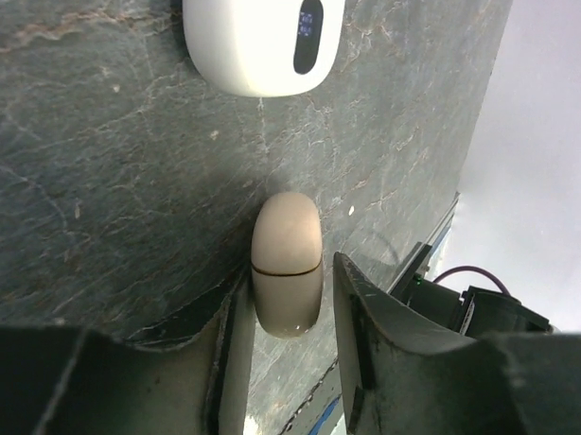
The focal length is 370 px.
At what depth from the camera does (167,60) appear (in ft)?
0.298

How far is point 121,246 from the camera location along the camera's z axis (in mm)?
97

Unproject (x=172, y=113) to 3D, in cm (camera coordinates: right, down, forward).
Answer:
(-3.1, -2.7, 9.7)

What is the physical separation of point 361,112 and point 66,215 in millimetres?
155

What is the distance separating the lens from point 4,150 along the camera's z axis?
69mm

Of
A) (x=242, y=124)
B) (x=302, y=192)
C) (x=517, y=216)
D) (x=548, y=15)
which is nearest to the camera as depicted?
(x=242, y=124)

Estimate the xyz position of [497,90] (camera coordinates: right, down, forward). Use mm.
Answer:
(332, -204, 582)

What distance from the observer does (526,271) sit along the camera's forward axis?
678 millimetres

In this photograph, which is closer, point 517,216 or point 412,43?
point 412,43

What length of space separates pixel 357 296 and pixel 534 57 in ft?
2.031

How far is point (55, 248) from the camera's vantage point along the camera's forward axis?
8.3cm

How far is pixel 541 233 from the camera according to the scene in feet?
2.089

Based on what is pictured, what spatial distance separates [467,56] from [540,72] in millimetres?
261

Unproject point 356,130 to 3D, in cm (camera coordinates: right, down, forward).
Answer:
(3.5, -4.7, 19.9)

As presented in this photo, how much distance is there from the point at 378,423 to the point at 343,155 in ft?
0.476

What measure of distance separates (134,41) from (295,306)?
0.299 ft

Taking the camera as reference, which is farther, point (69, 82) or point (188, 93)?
point (188, 93)

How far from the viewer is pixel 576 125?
0.547m

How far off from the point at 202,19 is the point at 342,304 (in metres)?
0.088

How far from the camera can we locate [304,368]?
0.831ft

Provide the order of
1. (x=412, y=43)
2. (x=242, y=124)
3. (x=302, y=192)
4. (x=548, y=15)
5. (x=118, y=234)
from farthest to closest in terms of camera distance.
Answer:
(x=548, y=15)
(x=412, y=43)
(x=302, y=192)
(x=242, y=124)
(x=118, y=234)

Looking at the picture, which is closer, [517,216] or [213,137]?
[213,137]

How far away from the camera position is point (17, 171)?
72 millimetres
